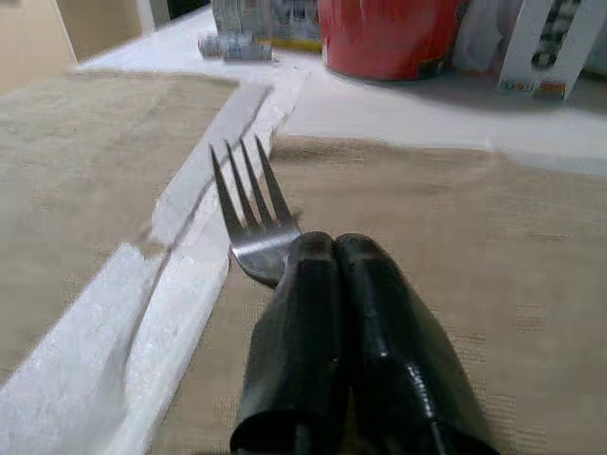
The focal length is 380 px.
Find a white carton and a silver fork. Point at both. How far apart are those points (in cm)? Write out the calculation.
White carton: pixel (555, 32), depth ≈ 24.3 cm
Silver fork: pixel (260, 242), depth ≈ 14.0 cm
Difference across the image ≈ 22.1 cm
Depth difference = 24.3 − 14.0 = 10.3 cm
Straight-line distance = √(difference across the image² + depth difference²) = √(22.1² + 10.3²) = 24.4 cm
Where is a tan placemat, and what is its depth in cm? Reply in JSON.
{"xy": [498, 241], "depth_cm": 14.2}
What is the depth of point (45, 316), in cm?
11.4
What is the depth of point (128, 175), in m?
0.18
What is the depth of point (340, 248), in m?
0.10
